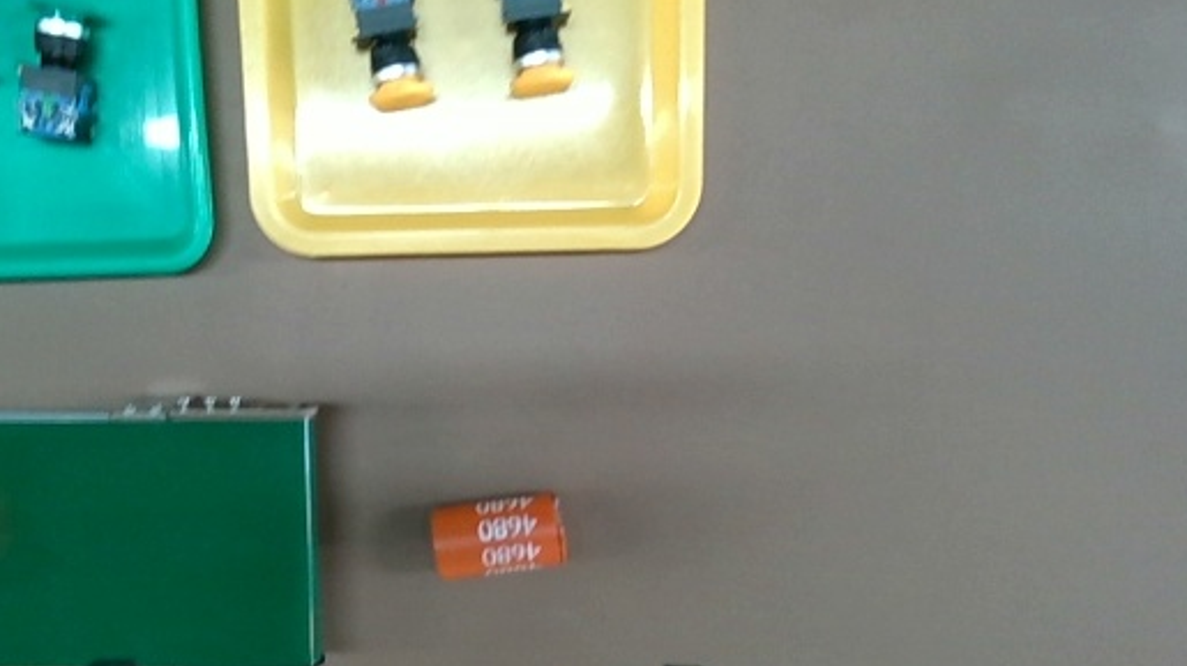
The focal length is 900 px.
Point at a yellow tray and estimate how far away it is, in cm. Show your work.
Pixel: (591, 164)
Edge pixels: (243, 31), (704, 31)
Apparent span = 704 − 243 = 461 px
Physical span ≈ 26.8 cm
Distance from the camera = focal length × physical span / apparent span = 900 × 26.8 / 461 = 52.3 cm
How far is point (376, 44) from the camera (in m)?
0.515
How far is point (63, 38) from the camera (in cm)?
50.9
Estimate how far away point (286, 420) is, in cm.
50.2
